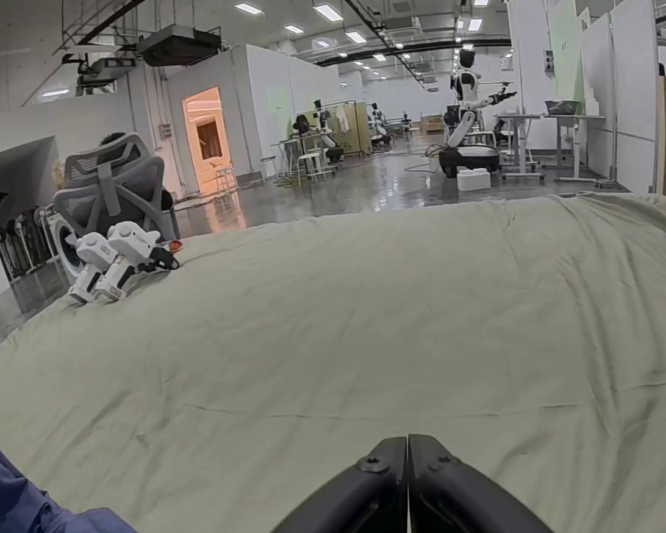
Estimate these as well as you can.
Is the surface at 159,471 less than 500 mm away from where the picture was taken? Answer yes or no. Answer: Yes
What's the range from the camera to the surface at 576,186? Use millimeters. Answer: 2728
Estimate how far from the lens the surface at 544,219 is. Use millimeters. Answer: 674
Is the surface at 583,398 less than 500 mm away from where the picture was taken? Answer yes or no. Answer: Yes
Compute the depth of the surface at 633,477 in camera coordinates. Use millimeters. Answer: 154
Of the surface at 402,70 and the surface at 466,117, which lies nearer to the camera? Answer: surface at 466,117
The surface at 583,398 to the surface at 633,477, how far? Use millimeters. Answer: 94
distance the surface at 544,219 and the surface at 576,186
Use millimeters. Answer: 2844
